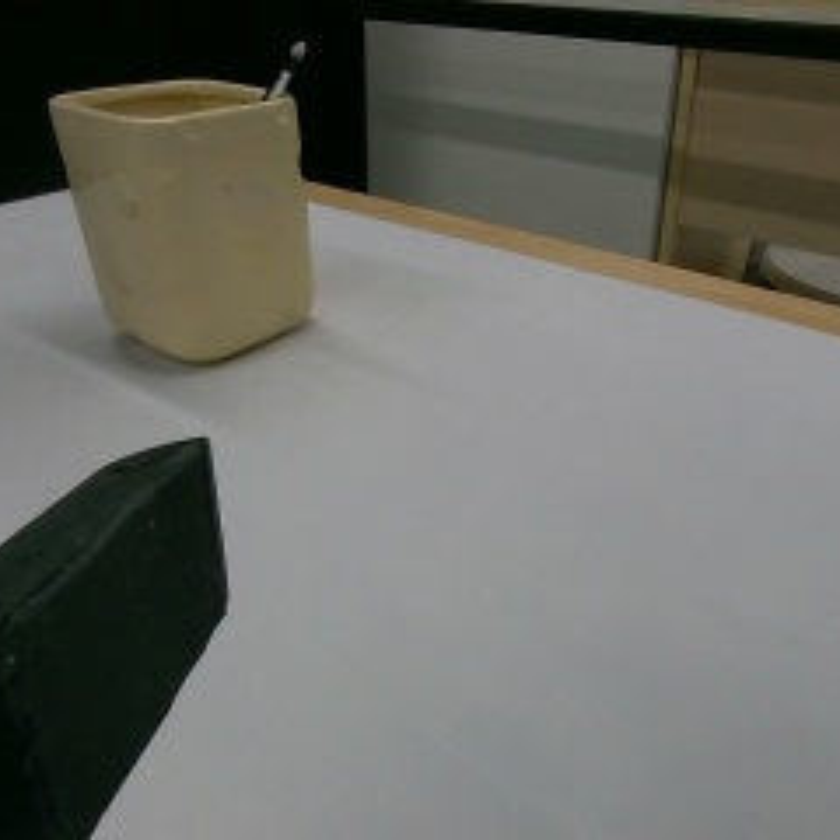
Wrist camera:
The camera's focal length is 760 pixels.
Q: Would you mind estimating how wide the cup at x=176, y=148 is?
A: about 10.0 centimeters
